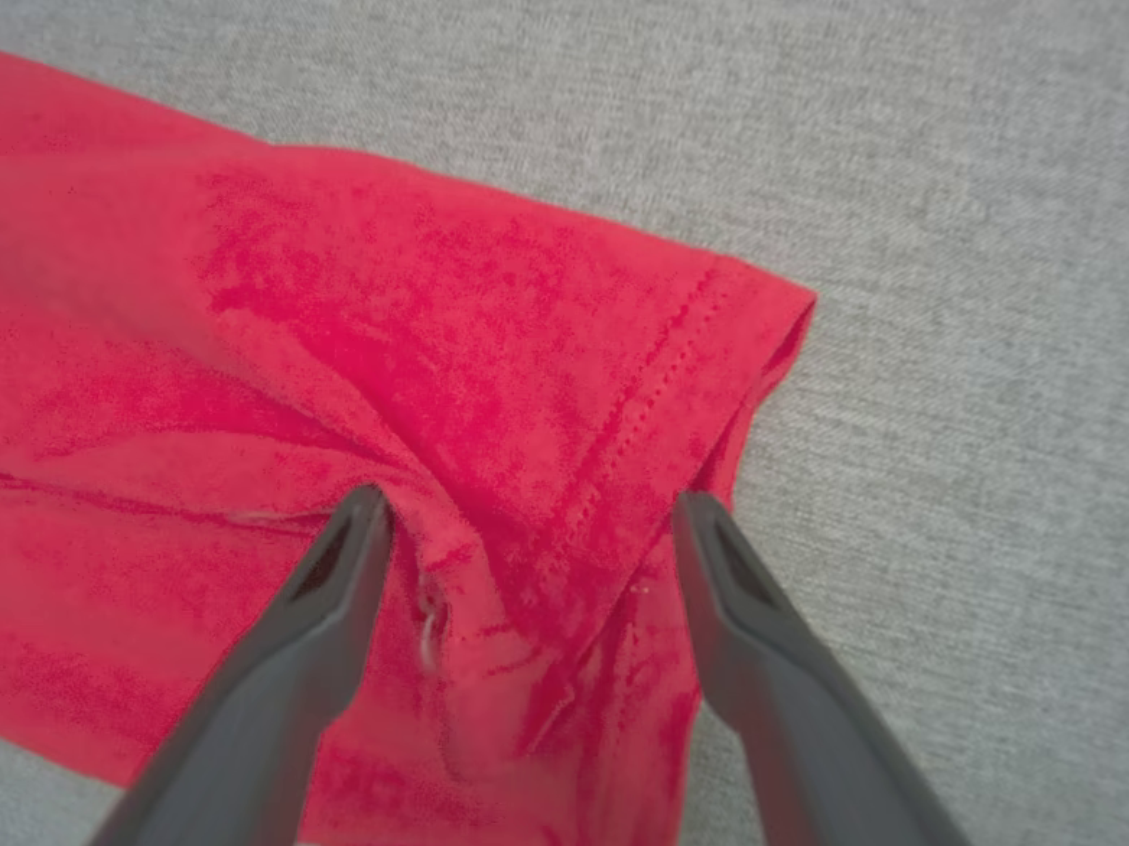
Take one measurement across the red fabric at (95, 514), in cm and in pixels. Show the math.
Real size ≈ 14.1 cm
Opposite edges: (31, 749), (204, 122)
Size in the image = √((204 - 31)² + (749 - 122)²) = 650 px
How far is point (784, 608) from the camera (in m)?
0.08
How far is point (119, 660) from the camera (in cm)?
14.7
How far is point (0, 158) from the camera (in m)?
0.16
